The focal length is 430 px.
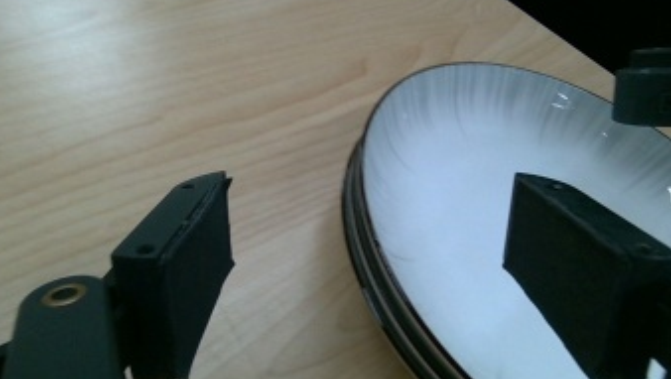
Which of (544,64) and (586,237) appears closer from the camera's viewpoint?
(586,237)

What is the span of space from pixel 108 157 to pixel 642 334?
0.626 ft

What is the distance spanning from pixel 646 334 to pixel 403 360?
0.07 metres

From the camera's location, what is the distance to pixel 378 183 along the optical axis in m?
0.17

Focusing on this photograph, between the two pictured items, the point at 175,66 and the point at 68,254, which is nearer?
the point at 68,254

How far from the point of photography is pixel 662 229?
0.671 feet

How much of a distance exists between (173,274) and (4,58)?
0.21 m

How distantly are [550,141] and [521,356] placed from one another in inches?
4.65

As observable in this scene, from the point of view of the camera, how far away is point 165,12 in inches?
10.21

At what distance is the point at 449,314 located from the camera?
0.548ft

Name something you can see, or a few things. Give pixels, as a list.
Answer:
- plate [507,195]

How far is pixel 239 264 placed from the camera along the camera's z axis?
0.17m

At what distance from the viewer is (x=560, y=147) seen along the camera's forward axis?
0.23 m

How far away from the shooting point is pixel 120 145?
19.0 centimetres

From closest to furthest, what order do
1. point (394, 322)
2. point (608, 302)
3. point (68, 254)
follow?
1. point (608, 302)
2. point (394, 322)
3. point (68, 254)

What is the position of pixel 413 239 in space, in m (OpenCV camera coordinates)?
(0.033, 0.021, 0.180)

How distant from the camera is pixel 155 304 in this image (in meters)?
0.07

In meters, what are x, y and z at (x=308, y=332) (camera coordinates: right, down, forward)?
(-0.010, 0.053, 0.161)
